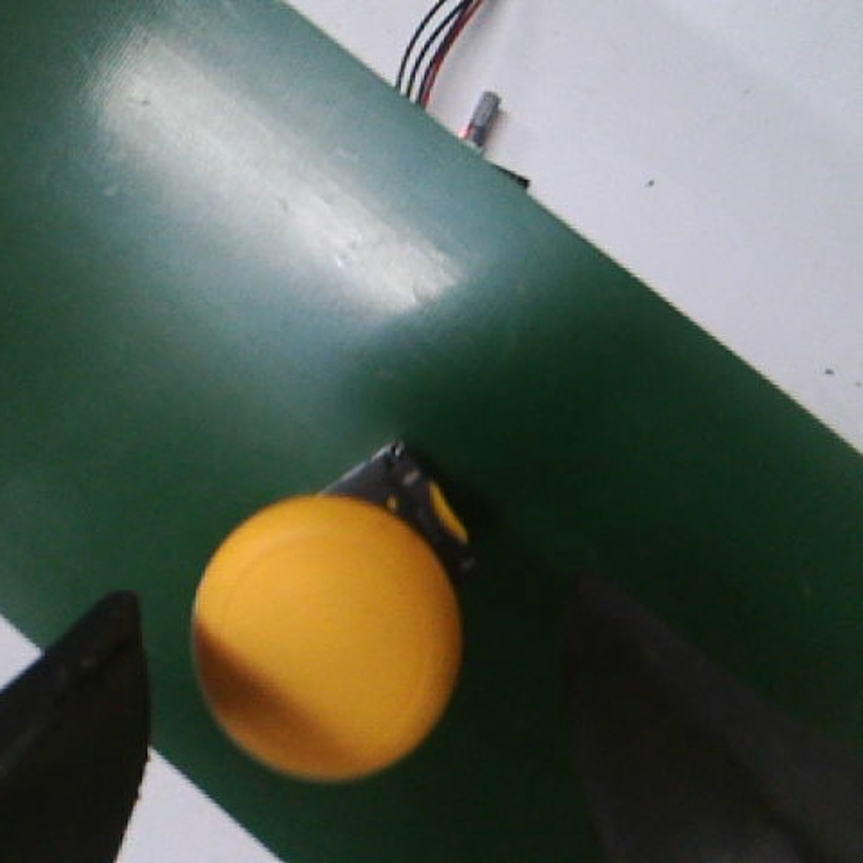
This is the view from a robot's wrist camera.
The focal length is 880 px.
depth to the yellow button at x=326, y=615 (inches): 4.5
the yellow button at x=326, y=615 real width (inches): 1.4
